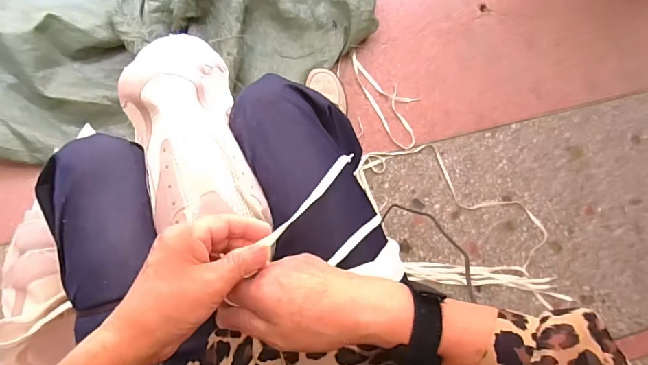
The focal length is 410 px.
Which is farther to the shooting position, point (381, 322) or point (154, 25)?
point (154, 25)

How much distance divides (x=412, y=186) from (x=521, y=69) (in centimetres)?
39.7

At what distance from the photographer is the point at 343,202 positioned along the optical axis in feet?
1.45

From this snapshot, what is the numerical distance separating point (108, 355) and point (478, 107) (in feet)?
3.04

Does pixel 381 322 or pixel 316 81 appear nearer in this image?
pixel 381 322

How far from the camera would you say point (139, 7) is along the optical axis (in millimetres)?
841

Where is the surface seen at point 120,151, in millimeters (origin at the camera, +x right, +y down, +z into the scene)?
(-200, -30, 405)

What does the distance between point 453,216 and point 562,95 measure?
39.9 centimetres

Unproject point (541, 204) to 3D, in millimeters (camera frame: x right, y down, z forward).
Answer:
(514, 51, 975)

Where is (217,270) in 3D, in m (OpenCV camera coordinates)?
(-0.073, 0.060, 0.281)

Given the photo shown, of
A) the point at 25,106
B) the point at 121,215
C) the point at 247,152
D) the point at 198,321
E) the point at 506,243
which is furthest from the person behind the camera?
the point at 506,243

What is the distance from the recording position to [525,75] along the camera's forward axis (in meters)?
0.99

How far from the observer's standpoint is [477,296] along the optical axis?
93.9 cm

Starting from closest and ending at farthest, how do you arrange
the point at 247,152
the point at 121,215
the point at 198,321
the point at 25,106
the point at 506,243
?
the point at 198,321
the point at 121,215
the point at 247,152
the point at 25,106
the point at 506,243

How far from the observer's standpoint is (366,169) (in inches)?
35.97

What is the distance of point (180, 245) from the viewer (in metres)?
0.27

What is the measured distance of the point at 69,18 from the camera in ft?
2.66

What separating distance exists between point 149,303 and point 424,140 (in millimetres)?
785

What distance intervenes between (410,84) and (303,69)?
0.25 meters

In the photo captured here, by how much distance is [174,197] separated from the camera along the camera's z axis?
0.38m

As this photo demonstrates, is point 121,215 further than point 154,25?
No

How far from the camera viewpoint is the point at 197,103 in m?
0.42

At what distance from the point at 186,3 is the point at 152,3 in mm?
72
